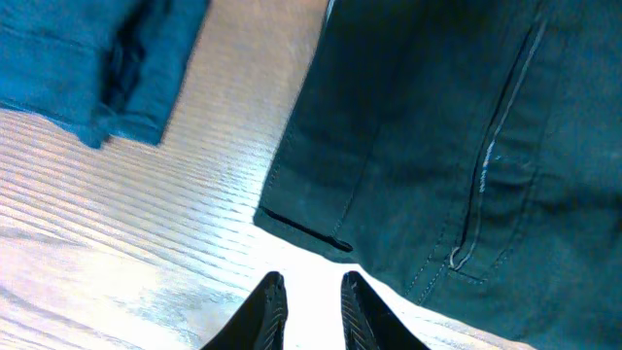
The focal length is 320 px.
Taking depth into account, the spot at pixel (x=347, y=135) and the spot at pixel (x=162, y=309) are 178 mm apart.
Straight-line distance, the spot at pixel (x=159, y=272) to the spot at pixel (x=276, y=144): 123 mm.
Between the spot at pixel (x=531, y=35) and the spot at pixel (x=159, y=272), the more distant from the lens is the spot at pixel (x=159, y=272).
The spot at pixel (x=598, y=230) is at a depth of 173 mm.
